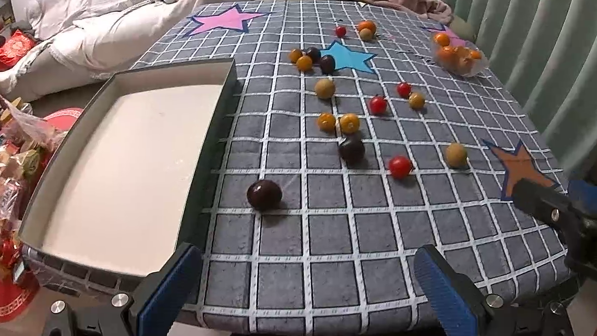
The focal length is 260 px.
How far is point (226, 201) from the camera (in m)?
0.22
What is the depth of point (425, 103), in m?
0.33
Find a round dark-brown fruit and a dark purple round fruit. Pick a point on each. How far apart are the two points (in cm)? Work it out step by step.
Round dark-brown fruit: pixel (263, 194), depth ~ 20.3 cm
Dark purple round fruit: pixel (325, 62), depth ~ 34.7 cm
Offset in the image plane ~ 18.6 cm
Depth offset = 34.7 - 20.3 = 14.4 cm
Straight-line distance = sqrt(offset in the image plane**2 + depth offset**2) = sqrt(18.6**2 + 14.4**2) = 23.5 cm
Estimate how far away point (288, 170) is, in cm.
24.2
